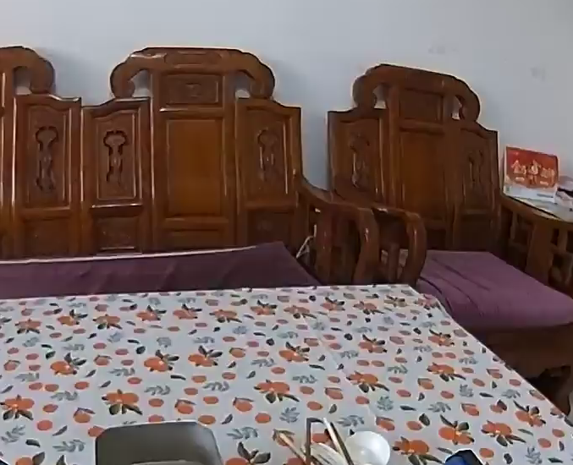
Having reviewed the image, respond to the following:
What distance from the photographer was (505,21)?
1.890 m

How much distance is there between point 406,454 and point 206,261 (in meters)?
1.029

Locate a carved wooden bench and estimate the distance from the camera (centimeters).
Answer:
[24, 177], 147.3 centimeters

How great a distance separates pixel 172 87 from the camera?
159.6 cm

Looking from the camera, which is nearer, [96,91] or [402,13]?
[96,91]

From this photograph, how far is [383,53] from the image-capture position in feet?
5.892

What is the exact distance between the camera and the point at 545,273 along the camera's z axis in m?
1.622

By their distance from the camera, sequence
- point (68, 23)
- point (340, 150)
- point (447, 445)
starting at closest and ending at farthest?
point (447, 445) → point (68, 23) → point (340, 150)

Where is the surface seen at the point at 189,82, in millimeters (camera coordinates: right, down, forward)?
(-301, -490, 1610)

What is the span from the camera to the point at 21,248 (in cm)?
147.1

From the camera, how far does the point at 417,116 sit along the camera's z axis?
1822 millimetres

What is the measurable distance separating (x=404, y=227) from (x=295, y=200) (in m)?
0.498

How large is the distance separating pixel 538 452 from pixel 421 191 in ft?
4.374

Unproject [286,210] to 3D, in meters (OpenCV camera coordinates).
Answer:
(0.001, -0.071, 1.703)

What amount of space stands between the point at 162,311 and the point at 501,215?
145.0 centimetres

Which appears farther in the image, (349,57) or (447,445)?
(349,57)

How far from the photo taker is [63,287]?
4.161 ft

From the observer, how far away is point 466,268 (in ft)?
5.258
